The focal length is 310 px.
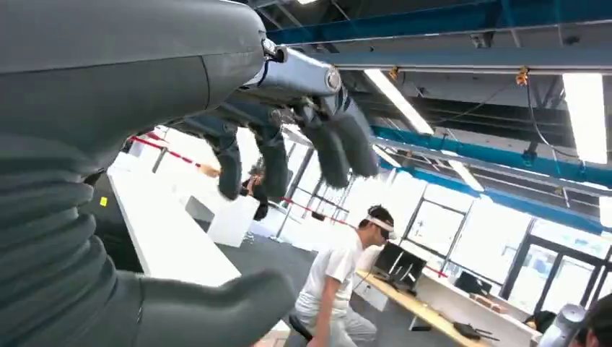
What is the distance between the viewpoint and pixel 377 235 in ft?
6.84
